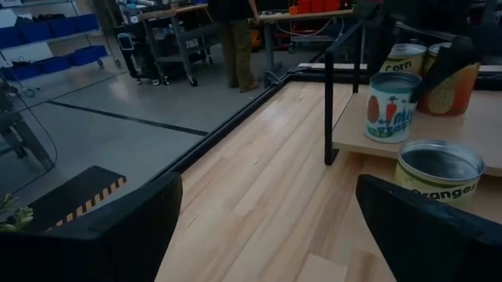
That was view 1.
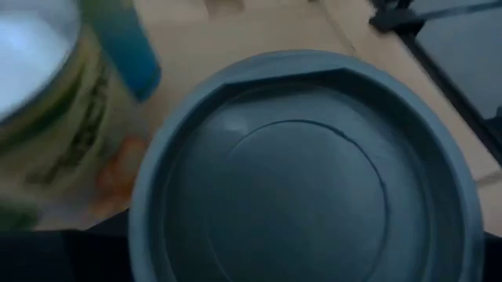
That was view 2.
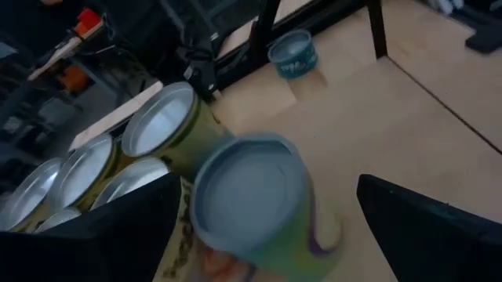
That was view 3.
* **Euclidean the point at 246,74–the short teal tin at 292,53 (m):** 0.10
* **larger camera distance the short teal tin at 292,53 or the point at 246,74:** point at 246,74
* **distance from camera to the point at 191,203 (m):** 0.13
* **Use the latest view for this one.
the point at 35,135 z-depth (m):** 3.67
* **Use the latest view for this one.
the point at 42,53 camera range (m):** 3.02
